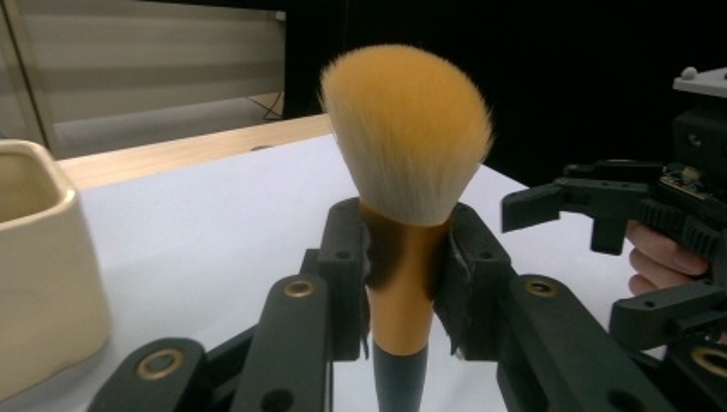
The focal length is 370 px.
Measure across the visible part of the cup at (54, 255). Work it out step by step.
True size ≈ 11.5 cm
Opposite edges: (54, 163), (54, 373)
Apparent size = 373 − 163 = 210 px
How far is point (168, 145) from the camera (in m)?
0.478
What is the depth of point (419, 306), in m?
0.098
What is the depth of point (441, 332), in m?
0.291
